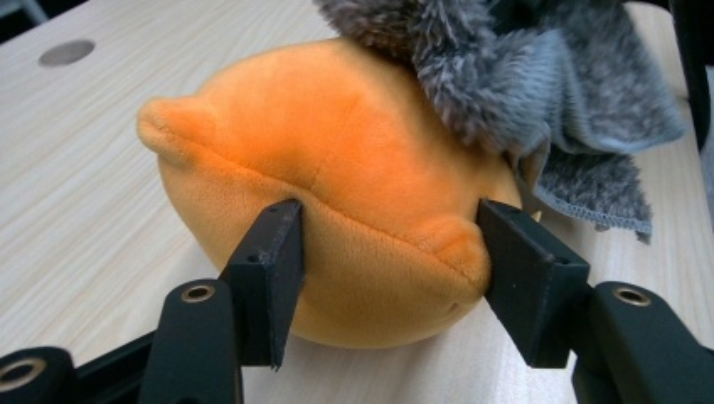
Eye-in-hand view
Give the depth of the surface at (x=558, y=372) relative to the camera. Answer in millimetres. About 150 millimetres.
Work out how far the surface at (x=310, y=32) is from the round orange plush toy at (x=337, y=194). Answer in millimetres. About 298 millimetres.
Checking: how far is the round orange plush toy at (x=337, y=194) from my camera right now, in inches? About 3.6 inches.
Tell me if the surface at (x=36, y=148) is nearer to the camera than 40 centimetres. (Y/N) Y.
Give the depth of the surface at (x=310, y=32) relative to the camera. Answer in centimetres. About 34.1 centimetres.
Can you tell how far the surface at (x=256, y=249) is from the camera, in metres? About 0.072 metres.
